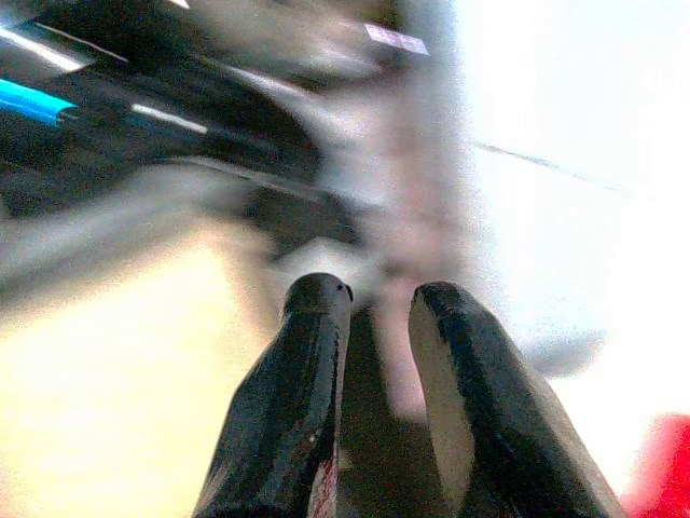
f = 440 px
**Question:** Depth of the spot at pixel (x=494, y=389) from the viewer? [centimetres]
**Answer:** 6.2 centimetres.

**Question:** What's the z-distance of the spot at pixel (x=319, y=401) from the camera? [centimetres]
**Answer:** 6.2 centimetres.

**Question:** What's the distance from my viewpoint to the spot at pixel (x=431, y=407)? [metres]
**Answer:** 0.081 metres.

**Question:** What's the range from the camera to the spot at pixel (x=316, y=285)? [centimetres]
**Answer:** 9.6 centimetres.

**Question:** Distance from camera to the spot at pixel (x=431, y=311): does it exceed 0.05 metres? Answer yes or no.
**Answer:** Yes.

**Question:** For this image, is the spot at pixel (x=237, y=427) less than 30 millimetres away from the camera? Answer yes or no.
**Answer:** No.

